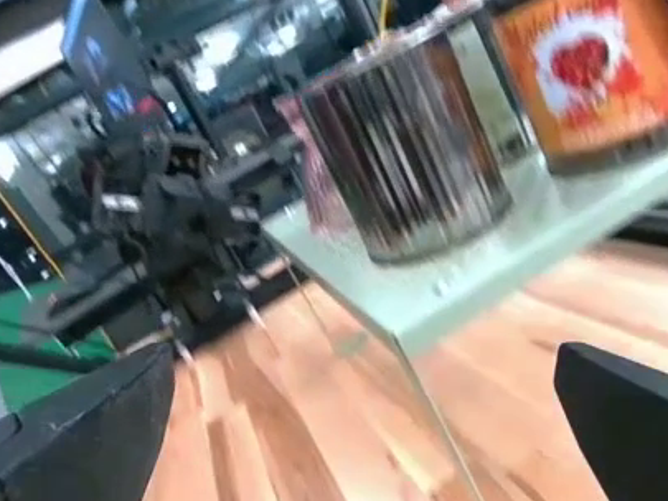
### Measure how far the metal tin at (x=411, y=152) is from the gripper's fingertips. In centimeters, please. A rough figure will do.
14 centimetres

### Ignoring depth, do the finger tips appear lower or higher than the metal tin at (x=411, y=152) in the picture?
lower

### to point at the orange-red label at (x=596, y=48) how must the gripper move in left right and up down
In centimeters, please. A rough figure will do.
right by 10 centimetres / up by 6 centimetres

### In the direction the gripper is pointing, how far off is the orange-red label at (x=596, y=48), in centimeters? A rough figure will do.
13 centimetres

